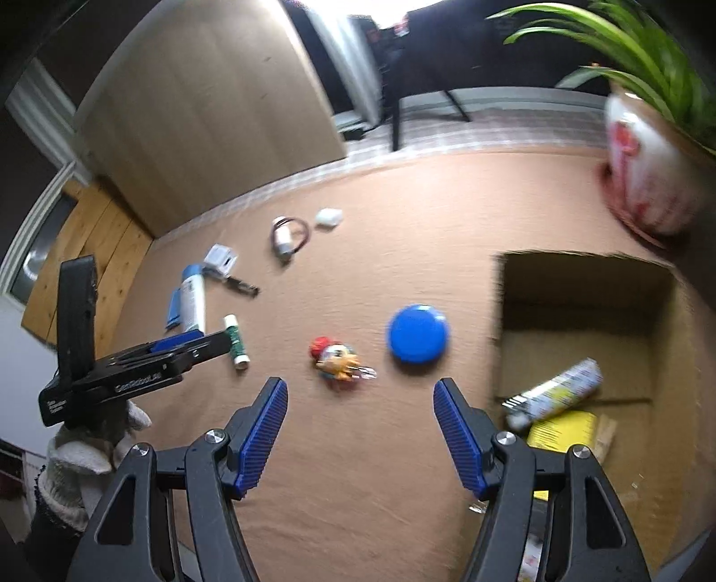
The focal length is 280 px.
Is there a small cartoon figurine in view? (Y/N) Y
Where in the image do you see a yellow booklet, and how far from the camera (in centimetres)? (564, 428), 13.9 centimetres
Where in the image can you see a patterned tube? (560, 392)
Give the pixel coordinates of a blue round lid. (419, 334)
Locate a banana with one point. not visible
